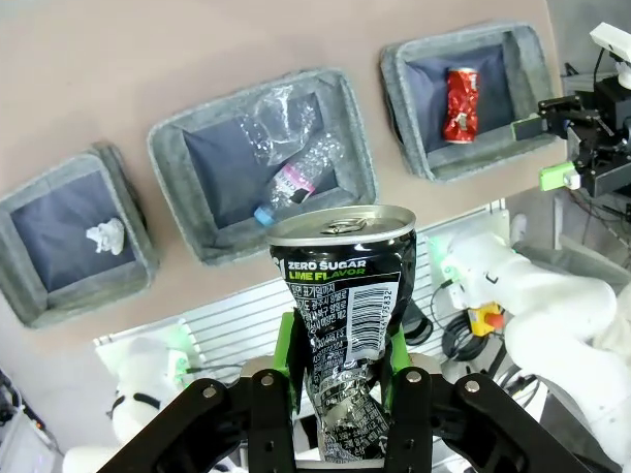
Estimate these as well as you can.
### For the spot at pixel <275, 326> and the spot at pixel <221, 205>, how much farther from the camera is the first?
27.1 cm more distance.

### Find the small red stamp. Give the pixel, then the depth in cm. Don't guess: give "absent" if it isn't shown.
absent

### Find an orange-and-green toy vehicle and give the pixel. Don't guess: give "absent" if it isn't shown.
absent

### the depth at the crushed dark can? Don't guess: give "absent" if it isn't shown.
11.0 cm, roughly.

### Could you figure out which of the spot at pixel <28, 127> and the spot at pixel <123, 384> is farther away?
The spot at pixel <123, 384> is deeper.

